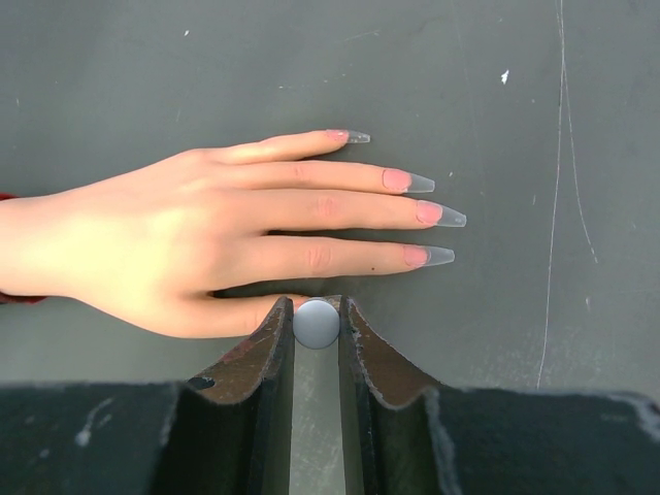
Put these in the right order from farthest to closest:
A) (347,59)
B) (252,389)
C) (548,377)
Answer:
(347,59) > (548,377) > (252,389)

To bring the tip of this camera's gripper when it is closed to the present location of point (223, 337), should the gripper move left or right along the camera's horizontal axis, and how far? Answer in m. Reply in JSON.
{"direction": "left", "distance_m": 0.047}

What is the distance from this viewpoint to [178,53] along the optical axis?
0.22 m

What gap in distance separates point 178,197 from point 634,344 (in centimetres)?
19.4

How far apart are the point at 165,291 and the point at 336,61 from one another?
0.14 meters

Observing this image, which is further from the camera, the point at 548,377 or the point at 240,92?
the point at 240,92

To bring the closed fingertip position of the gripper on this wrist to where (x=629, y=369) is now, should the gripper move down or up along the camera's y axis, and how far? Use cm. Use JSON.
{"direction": "down", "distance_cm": 2.7}

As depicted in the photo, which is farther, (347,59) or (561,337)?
(347,59)

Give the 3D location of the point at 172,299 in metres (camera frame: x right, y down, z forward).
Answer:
(-0.066, 0.020, 0.170)

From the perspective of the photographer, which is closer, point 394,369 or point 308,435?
point 394,369

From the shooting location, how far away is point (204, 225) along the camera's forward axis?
164mm

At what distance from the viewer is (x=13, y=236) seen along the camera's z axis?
173 mm

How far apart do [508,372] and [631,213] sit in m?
0.08

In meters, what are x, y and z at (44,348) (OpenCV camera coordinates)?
(-0.150, 0.051, 0.210)

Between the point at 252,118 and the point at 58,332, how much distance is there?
0.15 meters

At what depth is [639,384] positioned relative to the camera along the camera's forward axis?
156mm

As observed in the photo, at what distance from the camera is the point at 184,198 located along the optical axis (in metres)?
0.17

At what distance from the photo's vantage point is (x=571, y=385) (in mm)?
161

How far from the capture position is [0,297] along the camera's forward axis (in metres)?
0.18

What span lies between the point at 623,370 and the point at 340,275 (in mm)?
118

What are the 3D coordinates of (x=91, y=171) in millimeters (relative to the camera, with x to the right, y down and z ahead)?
(-131, -44, 220)

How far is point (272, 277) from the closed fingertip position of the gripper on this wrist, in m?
0.03

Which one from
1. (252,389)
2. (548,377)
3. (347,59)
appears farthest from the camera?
(347,59)

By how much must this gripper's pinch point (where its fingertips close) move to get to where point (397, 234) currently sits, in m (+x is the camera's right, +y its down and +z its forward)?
(0.034, -0.027, 0.033)

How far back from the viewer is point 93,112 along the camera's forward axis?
226 mm

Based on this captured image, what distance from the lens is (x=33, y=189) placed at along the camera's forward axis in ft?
0.74

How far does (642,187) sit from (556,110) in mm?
48
